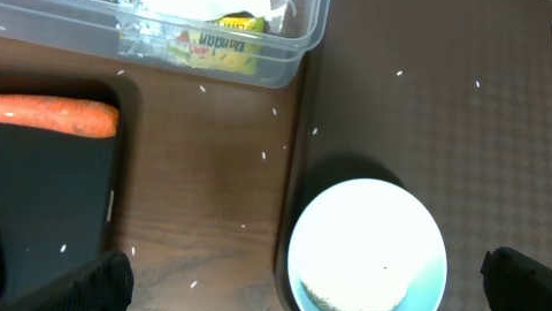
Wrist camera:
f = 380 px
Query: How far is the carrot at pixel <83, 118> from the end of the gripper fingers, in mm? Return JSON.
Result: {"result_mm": 256}
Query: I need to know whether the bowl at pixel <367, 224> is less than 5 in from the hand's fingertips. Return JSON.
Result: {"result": false}
